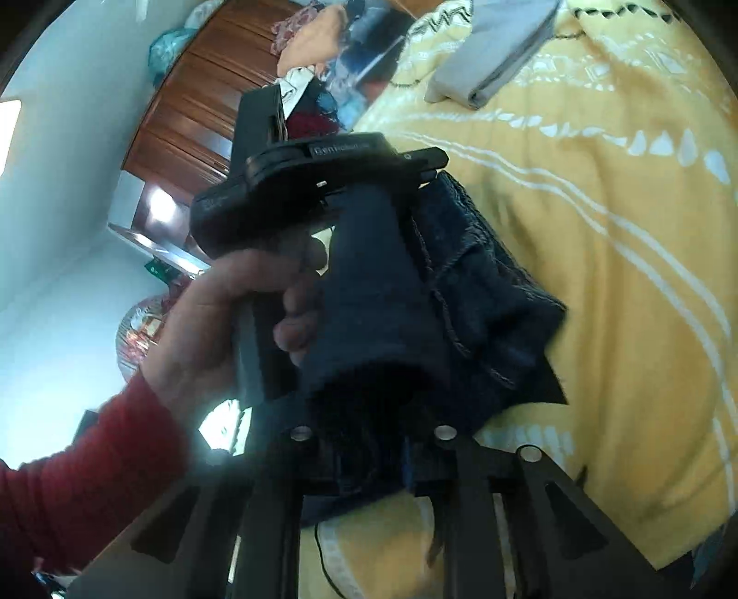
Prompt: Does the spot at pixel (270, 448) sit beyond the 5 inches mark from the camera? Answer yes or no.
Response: no

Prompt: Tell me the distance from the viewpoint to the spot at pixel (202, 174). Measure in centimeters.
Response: The depth is 173.1 centimeters.

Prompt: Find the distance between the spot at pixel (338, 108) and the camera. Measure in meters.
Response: I'd estimate 1.336 meters.

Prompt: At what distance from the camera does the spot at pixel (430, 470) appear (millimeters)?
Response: It's roughly 66 millimeters from the lens.

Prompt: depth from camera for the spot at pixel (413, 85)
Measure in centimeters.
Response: Its depth is about 53.4 centimeters.

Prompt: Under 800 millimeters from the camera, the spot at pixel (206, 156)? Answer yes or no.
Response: no

